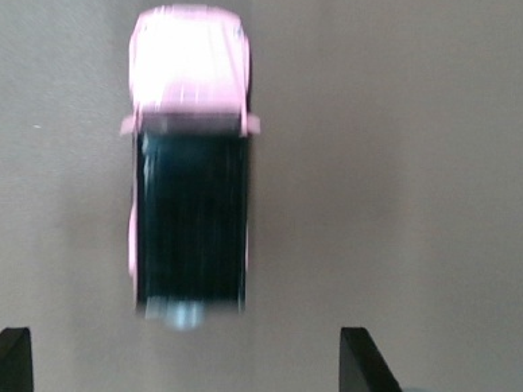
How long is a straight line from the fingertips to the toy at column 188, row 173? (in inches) 2.2 inches.
